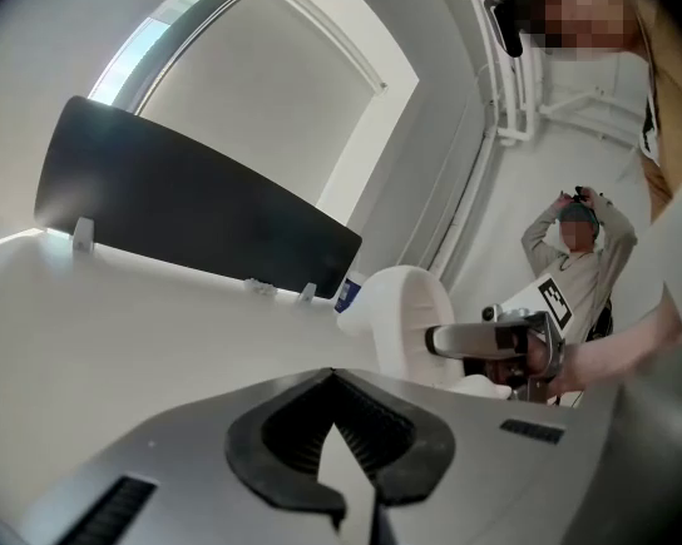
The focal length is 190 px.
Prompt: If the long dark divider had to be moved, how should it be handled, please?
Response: Support both ends and lift evenly.

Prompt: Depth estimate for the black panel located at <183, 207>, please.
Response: ~0.28m

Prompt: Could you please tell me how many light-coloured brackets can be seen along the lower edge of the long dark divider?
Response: Two light-coloured brackets can be seen.

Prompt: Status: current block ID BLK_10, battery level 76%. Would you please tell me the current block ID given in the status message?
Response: The current block ID is BLK_10.

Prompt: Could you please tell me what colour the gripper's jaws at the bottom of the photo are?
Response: The gripper's jaws are black.

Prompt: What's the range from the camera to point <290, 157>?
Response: ~0.62m

